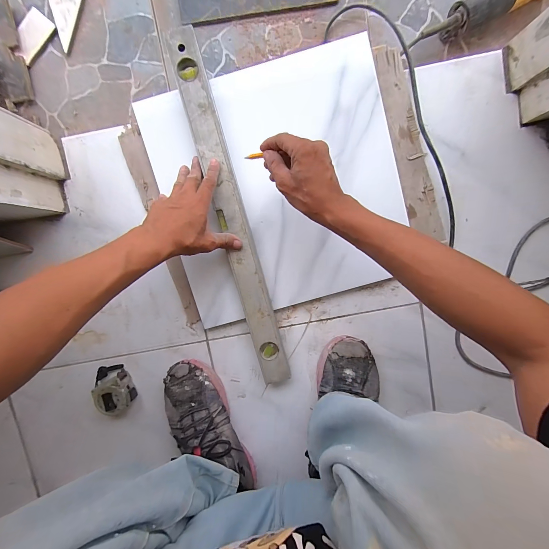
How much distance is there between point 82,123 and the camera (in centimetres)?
52.9

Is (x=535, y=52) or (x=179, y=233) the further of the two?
(x=535, y=52)

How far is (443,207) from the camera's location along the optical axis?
0.46 meters

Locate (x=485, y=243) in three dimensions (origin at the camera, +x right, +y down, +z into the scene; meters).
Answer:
(0.384, -0.056, 0.485)

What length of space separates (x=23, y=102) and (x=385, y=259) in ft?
2.37

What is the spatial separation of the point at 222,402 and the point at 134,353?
0.631ft

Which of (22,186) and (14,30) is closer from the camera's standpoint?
(22,186)

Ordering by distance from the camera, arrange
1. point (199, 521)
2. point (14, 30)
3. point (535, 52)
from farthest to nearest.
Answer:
point (14, 30) → point (535, 52) → point (199, 521)

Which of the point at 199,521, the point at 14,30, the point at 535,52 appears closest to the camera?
the point at 199,521

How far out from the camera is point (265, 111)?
0.45 m

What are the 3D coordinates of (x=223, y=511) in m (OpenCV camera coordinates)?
(-0.061, 0.284, 0.321)

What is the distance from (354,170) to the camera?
1.470 feet

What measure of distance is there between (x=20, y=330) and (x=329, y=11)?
2.229 feet

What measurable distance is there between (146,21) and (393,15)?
471 millimetres

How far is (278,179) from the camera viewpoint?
0.34 m

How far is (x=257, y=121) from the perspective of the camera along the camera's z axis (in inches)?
17.85

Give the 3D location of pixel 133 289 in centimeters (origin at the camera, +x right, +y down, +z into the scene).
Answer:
(-25.6, 2.8, 48.9)

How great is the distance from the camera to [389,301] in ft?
1.60

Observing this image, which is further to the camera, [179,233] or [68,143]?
[68,143]

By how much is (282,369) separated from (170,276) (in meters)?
0.26

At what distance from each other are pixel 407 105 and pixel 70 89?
24.75 inches

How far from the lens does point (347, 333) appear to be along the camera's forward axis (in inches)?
19.47

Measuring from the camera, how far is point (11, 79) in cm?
51.2
